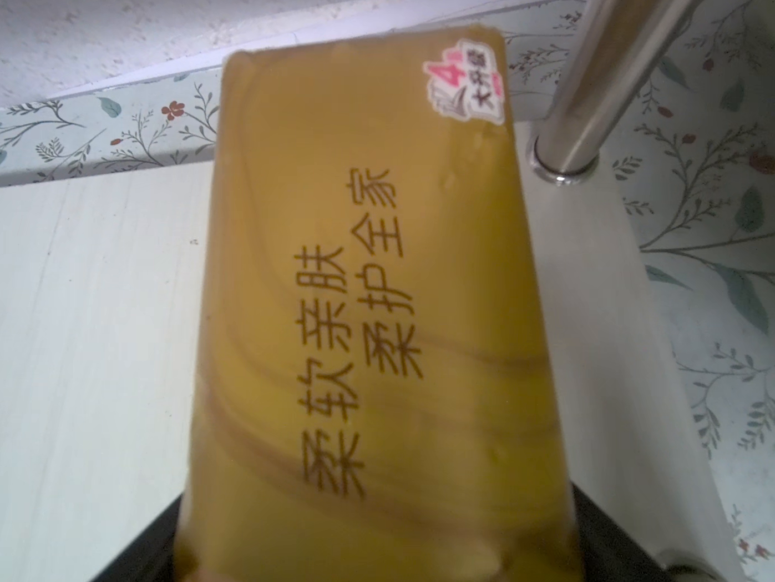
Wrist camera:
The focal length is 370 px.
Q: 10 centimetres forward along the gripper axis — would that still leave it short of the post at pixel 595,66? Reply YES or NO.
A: NO.
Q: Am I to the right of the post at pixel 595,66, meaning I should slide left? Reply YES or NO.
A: NO.
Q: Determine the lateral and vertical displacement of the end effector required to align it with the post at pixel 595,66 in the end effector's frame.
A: Right by 7.1 centimetres, up by 9.1 centimetres.
